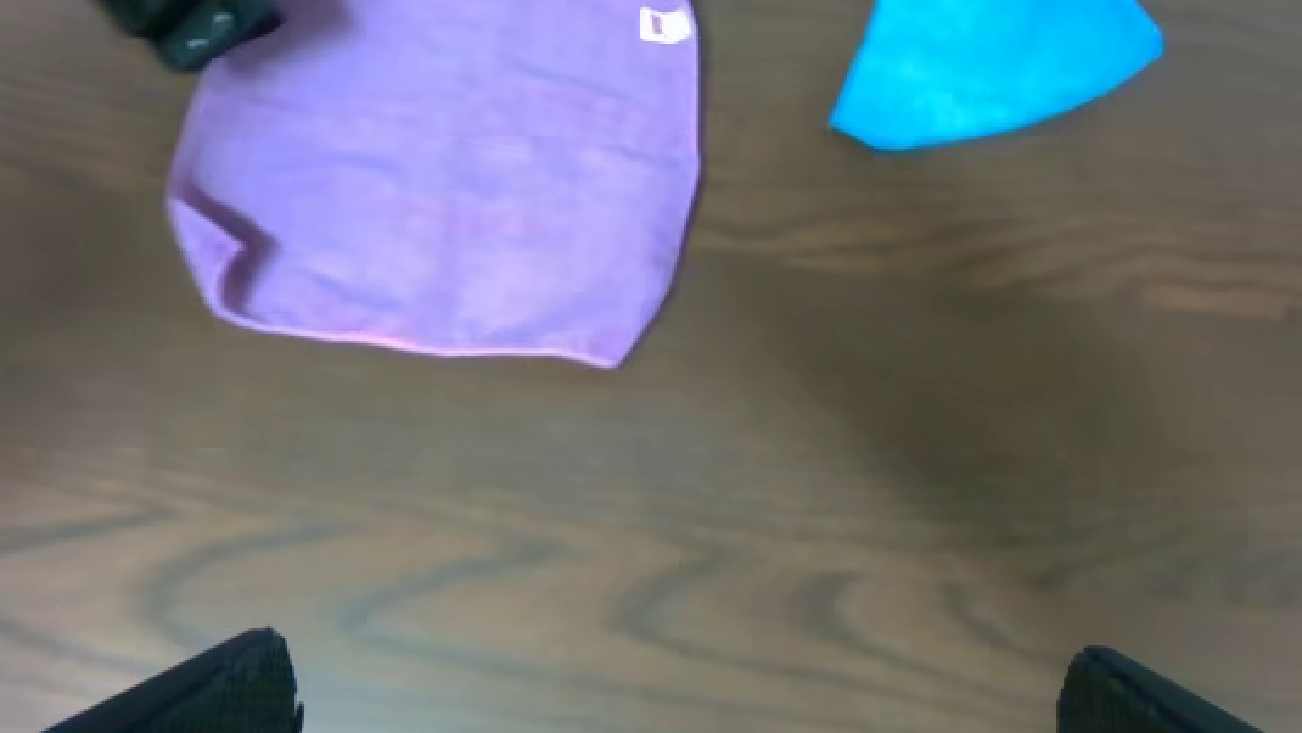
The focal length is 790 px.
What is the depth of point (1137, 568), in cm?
43.0
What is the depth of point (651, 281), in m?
0.453
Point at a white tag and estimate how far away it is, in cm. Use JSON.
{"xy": [665, 25], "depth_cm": 51.1}
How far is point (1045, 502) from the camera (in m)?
0.437
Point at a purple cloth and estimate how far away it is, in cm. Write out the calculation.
Position in the image: (439, 171)
Endpoints: (174, 174), (697, 174)
Size in pixels = 697 − 174 = 523 px
True size ≈ 30.3 cm
Distance from the camera = focal length × true size ÷ size in pixels = 790 × 30.3 ÷ 523 = 45.8 cm
